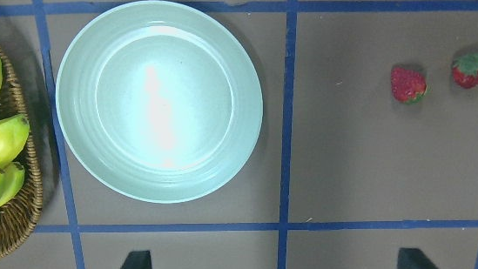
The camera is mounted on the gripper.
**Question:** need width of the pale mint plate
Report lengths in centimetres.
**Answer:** 19.6 cm.

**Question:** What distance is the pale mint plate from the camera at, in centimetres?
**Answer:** 40.7 cm.

